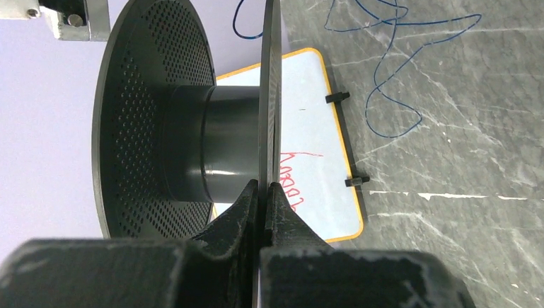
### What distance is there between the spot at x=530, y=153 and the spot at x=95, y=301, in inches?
14.6 inches

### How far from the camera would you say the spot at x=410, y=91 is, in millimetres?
403 millimetres

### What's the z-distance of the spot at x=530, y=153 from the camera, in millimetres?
286 millimetres

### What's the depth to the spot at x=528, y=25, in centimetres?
26.4 centimetres

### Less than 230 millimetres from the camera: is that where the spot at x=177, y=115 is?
yes

